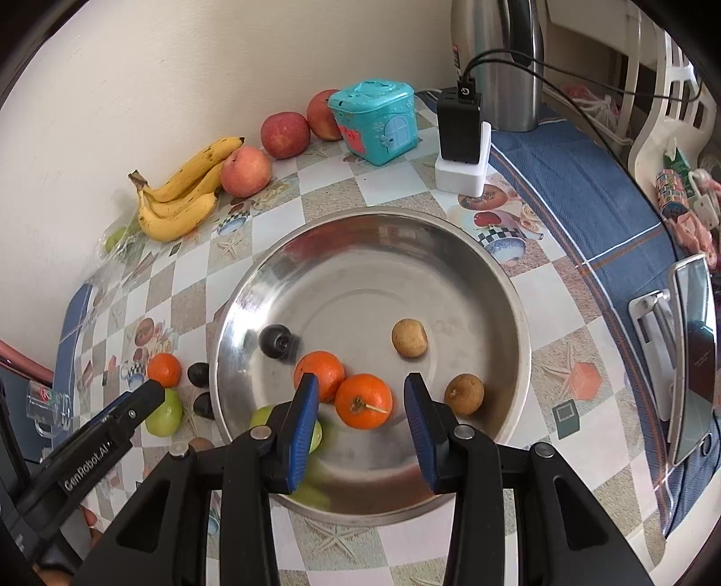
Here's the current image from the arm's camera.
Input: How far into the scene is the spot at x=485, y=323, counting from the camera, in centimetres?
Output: In this image, the depth of the spot at x=485, y=323 is roughly 18.1 centimetres.
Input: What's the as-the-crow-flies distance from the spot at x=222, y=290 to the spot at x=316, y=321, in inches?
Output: The 3D distance between the spot at x=222, y=290 and the spot at x=316, y=321 comes to 4.9 inches.
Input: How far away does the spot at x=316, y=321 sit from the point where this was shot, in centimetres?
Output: The distance between the lens and the spot at x=316, y=321 is 22.9 centimetres.
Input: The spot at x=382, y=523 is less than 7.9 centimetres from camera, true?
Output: No
